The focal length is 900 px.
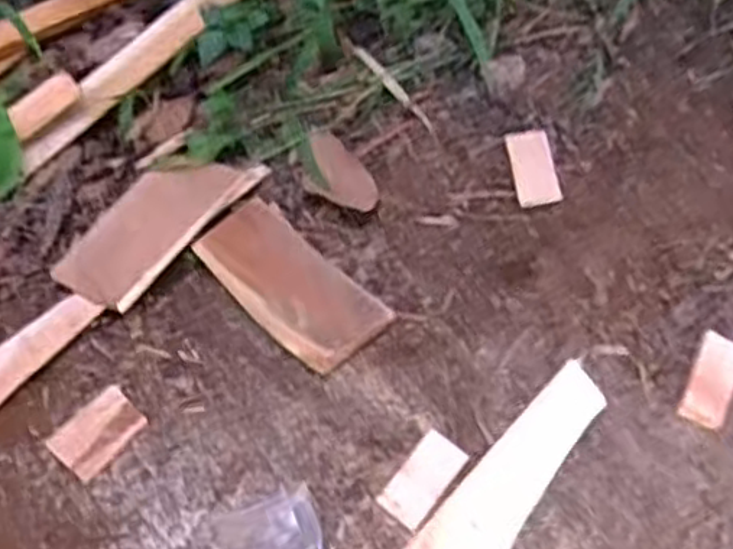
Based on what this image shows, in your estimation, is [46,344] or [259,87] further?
[259,87]

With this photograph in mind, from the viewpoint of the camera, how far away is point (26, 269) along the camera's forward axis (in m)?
0.878

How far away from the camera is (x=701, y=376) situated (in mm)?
754

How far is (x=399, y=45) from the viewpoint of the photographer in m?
0.916

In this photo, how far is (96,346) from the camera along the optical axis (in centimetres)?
76.8

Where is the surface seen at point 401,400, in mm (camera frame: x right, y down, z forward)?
(28, 103, 734)

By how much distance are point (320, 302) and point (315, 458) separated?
0.138m

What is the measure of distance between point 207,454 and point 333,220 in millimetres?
249

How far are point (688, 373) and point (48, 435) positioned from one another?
524mm

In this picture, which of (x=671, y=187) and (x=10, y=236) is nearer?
(x=671, y=187)

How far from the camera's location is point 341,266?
2.620 ft

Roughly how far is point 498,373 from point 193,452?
0.255 m

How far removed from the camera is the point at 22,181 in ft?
3.102

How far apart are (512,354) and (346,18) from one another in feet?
1.421

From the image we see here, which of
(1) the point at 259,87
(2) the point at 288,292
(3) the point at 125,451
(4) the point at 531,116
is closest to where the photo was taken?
(3) the point at 125,451

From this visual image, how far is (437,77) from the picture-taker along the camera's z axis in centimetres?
90.1

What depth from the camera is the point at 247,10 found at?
1023 millimetres

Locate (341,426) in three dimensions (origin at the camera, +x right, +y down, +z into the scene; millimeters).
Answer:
(-20, 122, 721)

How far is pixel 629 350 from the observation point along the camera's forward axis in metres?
0.762

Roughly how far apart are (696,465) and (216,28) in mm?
677

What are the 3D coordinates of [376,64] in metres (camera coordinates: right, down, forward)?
(0.010, -0.212, 0.918)

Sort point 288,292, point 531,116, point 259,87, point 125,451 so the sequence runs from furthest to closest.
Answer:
1. point 259,87
2. point 531,116
3. point 288,292
4. point 125,451

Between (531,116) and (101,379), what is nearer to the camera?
(101,379)
